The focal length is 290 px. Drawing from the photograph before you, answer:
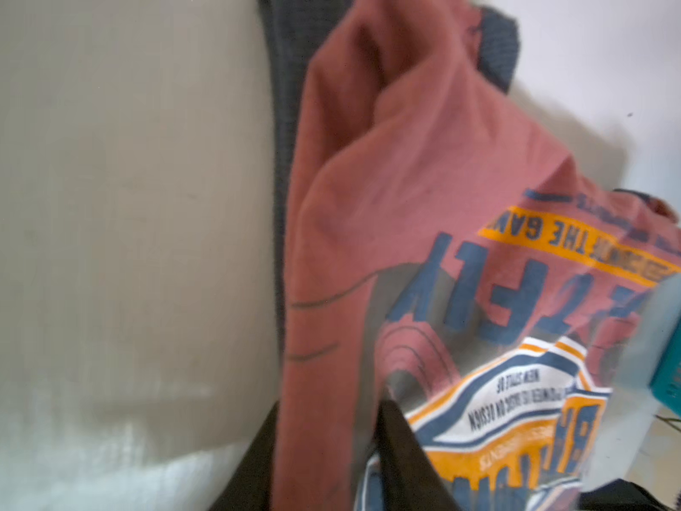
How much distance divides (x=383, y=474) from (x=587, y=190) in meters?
0.113

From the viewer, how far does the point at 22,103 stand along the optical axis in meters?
0.050

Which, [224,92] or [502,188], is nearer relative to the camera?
[224,92]

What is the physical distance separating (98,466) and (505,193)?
13.5 centimetres

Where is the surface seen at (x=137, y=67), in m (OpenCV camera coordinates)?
(-0.041, -0.035, 0.056)

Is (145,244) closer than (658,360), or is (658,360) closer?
(145,244)

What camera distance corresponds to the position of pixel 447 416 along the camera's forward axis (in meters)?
0.113

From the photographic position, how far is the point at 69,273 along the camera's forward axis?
6.1 cm

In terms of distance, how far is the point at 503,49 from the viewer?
7.5 cm

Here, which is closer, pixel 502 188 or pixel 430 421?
pixel 502 188

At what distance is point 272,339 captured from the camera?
0.296 feet

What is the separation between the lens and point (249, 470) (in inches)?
2.53

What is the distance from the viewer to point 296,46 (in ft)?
0.212

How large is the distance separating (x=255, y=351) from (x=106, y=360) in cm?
3.7

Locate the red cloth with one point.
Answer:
(370, 221)

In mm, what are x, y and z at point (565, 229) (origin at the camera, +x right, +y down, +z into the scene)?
(79, -9, 101)

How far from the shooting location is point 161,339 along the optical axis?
0.074 metres

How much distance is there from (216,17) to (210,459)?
11.4cm
